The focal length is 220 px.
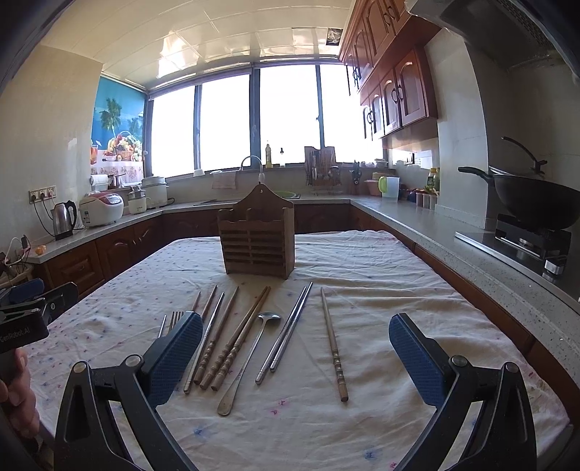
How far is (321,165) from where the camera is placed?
5.672ft

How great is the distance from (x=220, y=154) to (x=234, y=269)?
6.718 ft

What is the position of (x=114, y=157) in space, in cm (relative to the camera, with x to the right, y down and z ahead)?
(-177.5, -89.4, 151.5)

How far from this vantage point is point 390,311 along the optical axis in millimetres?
308

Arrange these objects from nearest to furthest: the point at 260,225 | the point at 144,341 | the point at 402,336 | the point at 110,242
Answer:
the point at 402,336
the point at 144,341
the point at 260,225
the point at 110,242

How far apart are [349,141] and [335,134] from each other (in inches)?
6.45

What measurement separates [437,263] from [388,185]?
979mm

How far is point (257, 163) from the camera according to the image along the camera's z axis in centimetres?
196.8

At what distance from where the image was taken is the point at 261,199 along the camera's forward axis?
1.556 feet

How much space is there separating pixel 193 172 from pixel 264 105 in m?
1.042

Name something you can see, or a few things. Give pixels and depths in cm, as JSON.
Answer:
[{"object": "spoon", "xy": [227, 404], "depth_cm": 16.8}]

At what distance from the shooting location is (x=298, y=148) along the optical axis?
2.054m

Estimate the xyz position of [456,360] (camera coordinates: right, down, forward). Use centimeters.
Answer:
(5.9, 4.1, 5.8)

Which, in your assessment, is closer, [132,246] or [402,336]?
[402,336]

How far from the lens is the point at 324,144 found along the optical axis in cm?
203.8

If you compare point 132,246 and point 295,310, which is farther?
point 132,246

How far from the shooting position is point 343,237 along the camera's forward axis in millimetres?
701

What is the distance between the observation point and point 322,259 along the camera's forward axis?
0.532m
